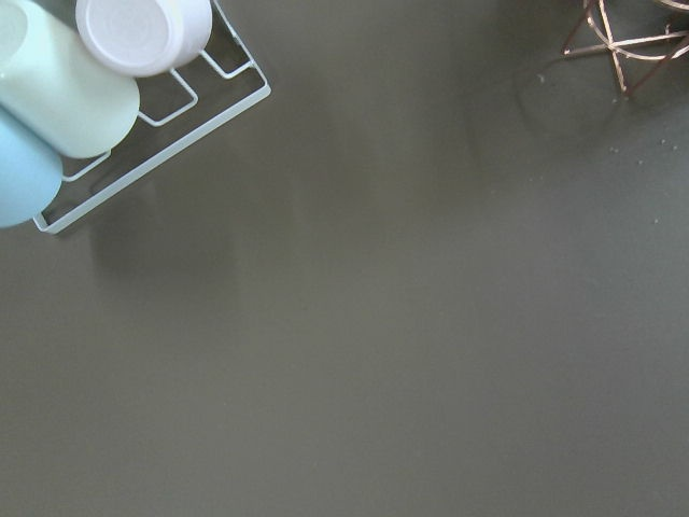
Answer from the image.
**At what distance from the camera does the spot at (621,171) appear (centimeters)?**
roughly 40 cm

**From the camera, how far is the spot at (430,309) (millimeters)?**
roughly 395 mm

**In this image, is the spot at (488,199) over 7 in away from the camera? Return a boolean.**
true

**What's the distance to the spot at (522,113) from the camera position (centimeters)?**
roughly 41 cm

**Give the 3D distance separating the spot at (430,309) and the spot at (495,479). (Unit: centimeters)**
roughly 14 cm

